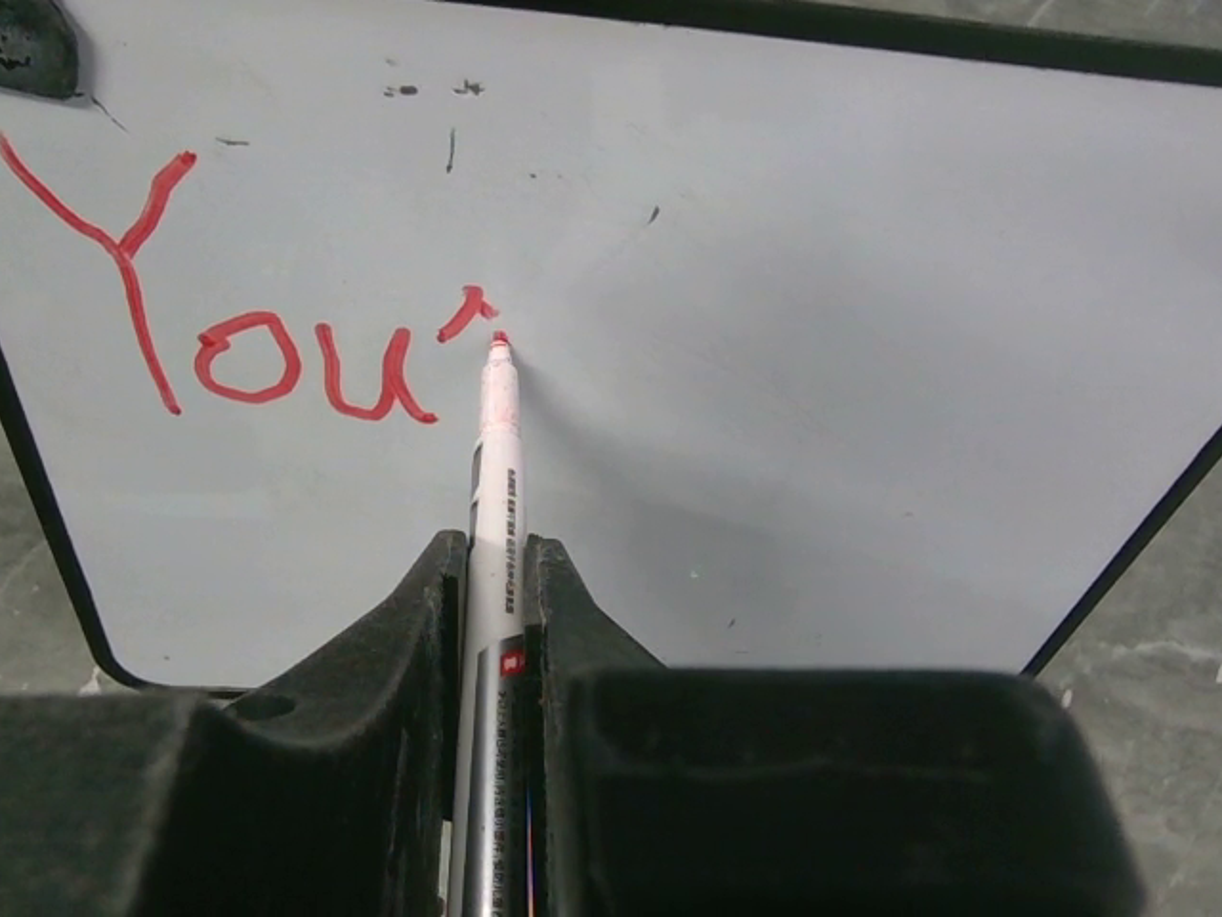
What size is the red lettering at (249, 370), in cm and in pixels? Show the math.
Actual size ≈ 2.0 cm
Edges: (232, 319), (259, 401)
Apparent size = √((259 - 232)² + (401 - 319)²) = 86 px
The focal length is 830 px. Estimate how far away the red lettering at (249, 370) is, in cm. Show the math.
Depth = focal length × actual size / apparent size = 830 × 2.0 / 86 = 19.3 cm
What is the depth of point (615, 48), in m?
0.146
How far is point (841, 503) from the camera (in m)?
0.221
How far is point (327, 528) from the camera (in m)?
0.219
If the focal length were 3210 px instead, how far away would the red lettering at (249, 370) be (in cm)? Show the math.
Depth = focal length × actual size / apparent size = 3210 × 2.0 / 86 = 74.7 cm
